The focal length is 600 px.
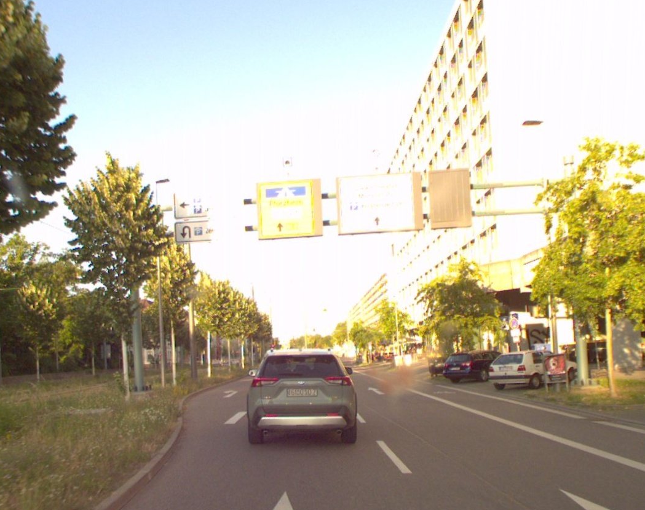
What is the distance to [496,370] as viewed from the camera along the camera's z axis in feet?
75.8

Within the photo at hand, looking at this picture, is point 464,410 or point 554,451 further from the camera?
point 464,410

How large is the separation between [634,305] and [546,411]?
333 centimetres

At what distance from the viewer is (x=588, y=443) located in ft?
32.9

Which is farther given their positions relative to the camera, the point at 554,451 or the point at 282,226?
the point at 282,226

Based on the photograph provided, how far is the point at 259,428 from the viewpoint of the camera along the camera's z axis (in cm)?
863

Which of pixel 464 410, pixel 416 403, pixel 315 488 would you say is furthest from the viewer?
pixel 416 403

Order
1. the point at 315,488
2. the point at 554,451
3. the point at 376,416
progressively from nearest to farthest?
the point at 315,488 → the point at 554,451 → the point at 376,416

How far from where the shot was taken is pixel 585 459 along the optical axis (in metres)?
8.46

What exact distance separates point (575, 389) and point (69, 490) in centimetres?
1811

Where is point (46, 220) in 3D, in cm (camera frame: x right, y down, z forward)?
(-386, -48, 803)

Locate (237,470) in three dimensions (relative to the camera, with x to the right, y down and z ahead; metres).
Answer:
(-1.16, 2.84, 7.58)

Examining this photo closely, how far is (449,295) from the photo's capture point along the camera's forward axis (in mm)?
33658

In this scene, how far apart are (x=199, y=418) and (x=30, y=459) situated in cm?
845

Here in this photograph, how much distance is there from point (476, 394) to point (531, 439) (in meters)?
11.5

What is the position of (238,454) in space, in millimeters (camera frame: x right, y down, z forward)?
(-1332, 3058, 8831)

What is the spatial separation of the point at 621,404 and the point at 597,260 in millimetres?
4227

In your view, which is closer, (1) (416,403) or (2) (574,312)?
(2) (574,312)

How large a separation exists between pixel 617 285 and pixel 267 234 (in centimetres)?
1036

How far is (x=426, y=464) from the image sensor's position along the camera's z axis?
8.10m

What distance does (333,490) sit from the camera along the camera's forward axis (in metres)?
6.51

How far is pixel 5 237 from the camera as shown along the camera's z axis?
7.94 meters

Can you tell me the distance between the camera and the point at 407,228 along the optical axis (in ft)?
67.6
